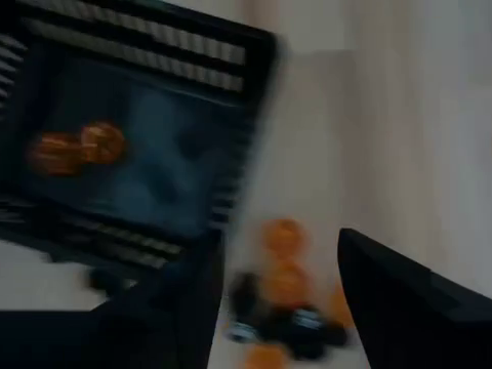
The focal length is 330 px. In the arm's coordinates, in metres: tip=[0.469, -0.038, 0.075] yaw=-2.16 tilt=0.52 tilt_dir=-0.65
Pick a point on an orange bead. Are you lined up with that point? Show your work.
Orange bead: at (284, 232)
Spot straight below the gripper: (264, 242)
Error right in the image ≈ 0.011 m
Error up in the image ≈ 0.006 m
Image right, in the arm's axes = (cos(yaw), sin(yaw)) = (cos(-2.16), sin(-2.16)) = (-0.556, -0.831)
Image up, in the arm's axes = (-sin(yaw), cos(yaw)) = (0.831, -0.556)
Move = error right × image right + error up × image up = 0.011 × (-0.556, -0.831) + 0.006 × (0.831, -0.556) = (-0.001, -0.012) m
New position = tip + move = (0.469, -0.038) + (-0.001, -0.012) = (0.468, -0.050) m
Distance to move = √((-0.001)² + (-0.012)²) = 0.012 m
Lined up (within 0.02 m)? 0.012 < 0.02, so yes
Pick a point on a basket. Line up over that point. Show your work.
Basket: at (36, 67)
Spot straight below the gripper: (264, 242)
Error right in the image ≈ -0.130 m
Error up in the image ≈ 0.097 m
Image right, in the arm's axes = (cos(yaw), sin(yaw)) = (cos(-2.16), sin(-2.16)) = (-0.556, -0.831)
Image up, in the arm's axes = (-sin(yaw), cos(yaw)) = (0.831, -0.556)
Move = error right × image right + error up × image up = -0.130 × (-0.556, -0.831) + 0.097 × (0.831, -0.556) = (0.153, 0.054) m
New position = tip + move = (0.469, -0.038) + (0.153, 0.054) = (0.622, 0.016) m
Distance to move = √(0.153² + 0.054²) = 0.162 m
Lined up before moving (within 0.02 m)? 0.162 ≥ 0.02, so no
